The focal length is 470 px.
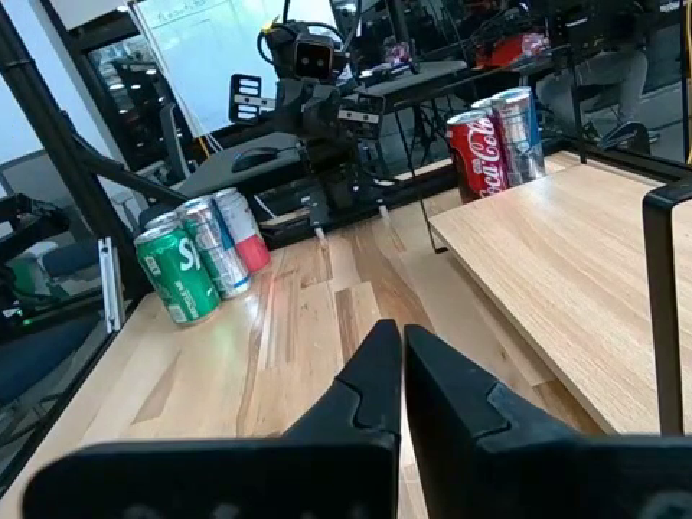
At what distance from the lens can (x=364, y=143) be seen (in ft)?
2.411

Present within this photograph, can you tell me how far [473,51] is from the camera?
2700 millimetres

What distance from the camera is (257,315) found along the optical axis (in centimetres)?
57.6

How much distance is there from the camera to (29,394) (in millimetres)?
1600

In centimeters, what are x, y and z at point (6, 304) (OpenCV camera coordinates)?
(-56.4, 7.6, 79.9)

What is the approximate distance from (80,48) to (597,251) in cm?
410.4

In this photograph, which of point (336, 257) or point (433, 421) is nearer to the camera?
point (433, 421)

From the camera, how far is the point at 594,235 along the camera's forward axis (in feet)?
1.278

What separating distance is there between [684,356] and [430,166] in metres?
0.690

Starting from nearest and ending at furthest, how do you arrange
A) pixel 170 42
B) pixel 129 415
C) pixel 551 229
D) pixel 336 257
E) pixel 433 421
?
pixel 433 421 < pixel 551 229 < pixel 129 415 < pixel 336 257 < pixel 170 42

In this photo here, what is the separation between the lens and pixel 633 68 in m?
2.718

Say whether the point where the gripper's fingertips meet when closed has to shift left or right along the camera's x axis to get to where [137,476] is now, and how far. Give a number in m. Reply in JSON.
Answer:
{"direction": "left", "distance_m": 0.031}

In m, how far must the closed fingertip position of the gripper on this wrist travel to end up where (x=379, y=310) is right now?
0.384

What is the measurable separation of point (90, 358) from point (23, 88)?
0.378 metres

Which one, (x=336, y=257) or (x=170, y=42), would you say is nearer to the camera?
(x=336, y=257)

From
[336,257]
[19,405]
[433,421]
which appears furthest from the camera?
[19,405]

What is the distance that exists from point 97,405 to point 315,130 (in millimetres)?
428

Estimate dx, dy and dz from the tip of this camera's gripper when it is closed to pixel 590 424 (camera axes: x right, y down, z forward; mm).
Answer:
(136, 84, 173)

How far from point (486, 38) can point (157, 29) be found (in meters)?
1.931

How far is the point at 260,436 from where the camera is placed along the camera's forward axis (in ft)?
1.239

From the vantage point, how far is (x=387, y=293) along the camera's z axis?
0.517 m

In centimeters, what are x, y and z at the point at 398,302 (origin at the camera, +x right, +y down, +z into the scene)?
(5.7, 4.5, 49.3)

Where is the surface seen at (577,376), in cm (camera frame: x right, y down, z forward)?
(13.3, 6.7, 26.0)

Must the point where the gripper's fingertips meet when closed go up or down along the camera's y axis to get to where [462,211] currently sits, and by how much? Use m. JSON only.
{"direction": "up", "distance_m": 0.074}

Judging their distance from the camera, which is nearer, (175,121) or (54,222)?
(54,222)

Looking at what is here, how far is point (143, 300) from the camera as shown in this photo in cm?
76.2

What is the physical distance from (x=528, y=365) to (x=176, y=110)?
312.5cm
